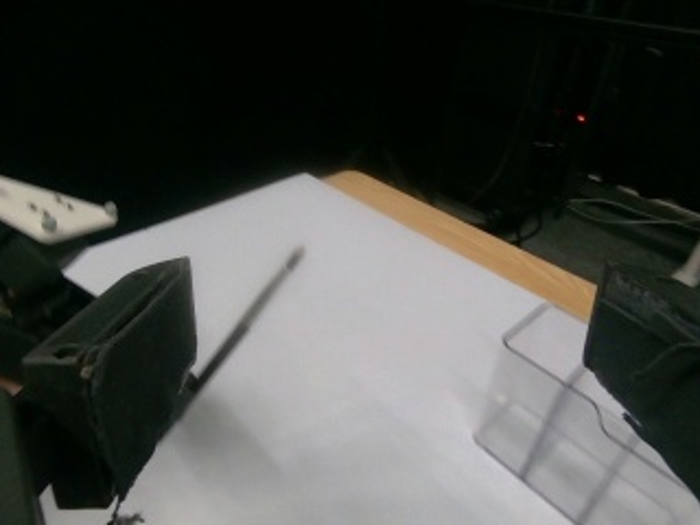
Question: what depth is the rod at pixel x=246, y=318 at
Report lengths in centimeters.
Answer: about 45 centimeters

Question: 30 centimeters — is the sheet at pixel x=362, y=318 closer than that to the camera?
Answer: no

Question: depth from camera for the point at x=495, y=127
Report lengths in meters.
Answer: about 1.57 meters

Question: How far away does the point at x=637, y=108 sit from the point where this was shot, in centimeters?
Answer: about 197 centimeters

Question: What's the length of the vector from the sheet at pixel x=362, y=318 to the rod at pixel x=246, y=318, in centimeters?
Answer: about 11 centimeters

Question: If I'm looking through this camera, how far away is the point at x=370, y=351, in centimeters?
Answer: about 42 centimeters

